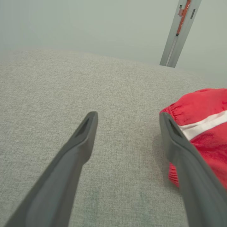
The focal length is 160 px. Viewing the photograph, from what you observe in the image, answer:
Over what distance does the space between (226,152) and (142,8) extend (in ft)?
2.088

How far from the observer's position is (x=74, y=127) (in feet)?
0.683

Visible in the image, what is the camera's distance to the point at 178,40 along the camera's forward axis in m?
0.638

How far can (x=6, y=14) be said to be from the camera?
25.56 inches

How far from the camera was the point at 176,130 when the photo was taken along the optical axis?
86mm

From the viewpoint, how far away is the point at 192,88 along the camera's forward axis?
32.1cm

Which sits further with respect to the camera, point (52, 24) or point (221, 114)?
point (52, 24)

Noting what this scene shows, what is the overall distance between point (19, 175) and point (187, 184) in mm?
164

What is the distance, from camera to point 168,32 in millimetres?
627

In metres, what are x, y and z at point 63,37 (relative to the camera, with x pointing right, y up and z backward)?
(-0.225, 0.340, -0.691)

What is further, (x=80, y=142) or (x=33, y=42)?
(x=33, y=42)

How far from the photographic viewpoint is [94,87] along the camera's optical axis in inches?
11.01

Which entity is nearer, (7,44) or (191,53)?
(191,53)

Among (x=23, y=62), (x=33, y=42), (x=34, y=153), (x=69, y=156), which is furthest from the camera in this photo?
(x=33, y=42)

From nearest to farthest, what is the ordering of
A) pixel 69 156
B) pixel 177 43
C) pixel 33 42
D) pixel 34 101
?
1. pixel 69 156
2. pixel 34 101
3. pixel 177 43
4. pixel 33 42

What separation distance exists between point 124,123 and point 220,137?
120mm

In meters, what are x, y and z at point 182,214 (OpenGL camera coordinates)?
(0.069, -0.101, -0.149)

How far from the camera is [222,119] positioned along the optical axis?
5.77 inches

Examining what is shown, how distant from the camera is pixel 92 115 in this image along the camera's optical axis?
0.099 meters

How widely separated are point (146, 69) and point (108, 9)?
397 mm

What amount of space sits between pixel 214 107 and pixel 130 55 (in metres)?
0.610

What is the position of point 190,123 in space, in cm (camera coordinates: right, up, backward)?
(7.9, -1.0, -15.2)

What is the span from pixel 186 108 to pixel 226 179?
75mm
